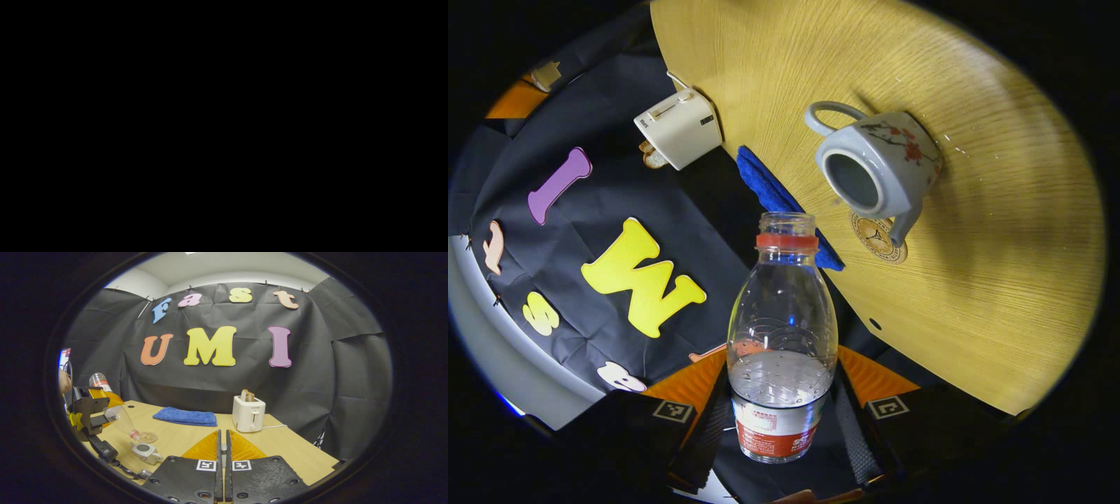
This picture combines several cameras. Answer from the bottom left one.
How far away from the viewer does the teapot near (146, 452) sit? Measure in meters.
0.166 m

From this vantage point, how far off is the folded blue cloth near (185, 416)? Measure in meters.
0.585 m

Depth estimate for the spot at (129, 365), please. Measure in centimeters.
76.4 cm

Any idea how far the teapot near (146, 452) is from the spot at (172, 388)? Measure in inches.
23.5 in

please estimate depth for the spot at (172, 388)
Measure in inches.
28.4 in

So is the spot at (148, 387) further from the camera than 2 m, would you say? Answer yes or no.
No

